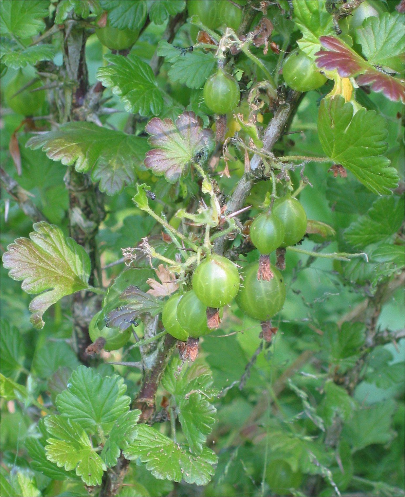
Depth of the striped gooseberry skin at pixel 261,293 from the viewer, in centimeters? Answer in JSON.
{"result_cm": 22.5}
Depth of the reddish-purple leaf at pixel 175,144 from the viewer, in centimeters? Answer in JSON.
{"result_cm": 23.5}
Depth of the green lobed leaf at pixel 94,152 from the viewer, in centimeters? Answer in JSON.
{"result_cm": 25.8}
